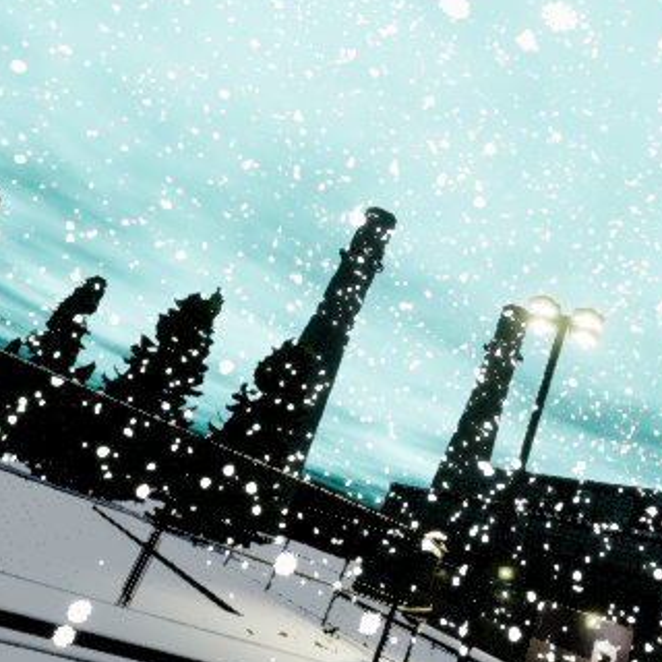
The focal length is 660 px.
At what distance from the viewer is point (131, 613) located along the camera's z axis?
12.3 m

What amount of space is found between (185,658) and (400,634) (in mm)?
22285

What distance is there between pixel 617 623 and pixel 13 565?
2663 cm

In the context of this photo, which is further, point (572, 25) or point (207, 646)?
point (207, 646)

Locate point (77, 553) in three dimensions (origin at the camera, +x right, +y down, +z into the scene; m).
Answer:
(-5.83, 5.30, 18.22)

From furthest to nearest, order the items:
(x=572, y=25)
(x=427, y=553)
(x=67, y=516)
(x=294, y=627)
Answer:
(x=427, y=553), (x=67, y=516), (x=294, y=627), (x=572, y=25)

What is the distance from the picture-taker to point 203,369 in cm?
4385

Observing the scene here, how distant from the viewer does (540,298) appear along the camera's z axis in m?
17.5

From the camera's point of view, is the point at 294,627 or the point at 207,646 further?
the point at 294,627

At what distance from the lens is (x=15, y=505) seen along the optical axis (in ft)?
77.5

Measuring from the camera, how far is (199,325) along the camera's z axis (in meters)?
43.6

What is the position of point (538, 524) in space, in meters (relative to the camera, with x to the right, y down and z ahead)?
(12.15, 10.96, 37.15)

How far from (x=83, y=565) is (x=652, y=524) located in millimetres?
30583

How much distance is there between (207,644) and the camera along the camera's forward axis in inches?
472

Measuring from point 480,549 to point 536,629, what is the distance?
21.4ft

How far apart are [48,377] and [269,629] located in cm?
2995

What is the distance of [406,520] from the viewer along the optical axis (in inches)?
1887

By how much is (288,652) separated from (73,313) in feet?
109

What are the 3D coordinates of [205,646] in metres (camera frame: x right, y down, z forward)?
(-1.81, 5.02, 11.77)

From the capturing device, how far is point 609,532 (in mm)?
32590

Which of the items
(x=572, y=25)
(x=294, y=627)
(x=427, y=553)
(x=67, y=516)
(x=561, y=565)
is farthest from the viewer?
(x=427, y=553)

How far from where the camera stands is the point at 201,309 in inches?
1734
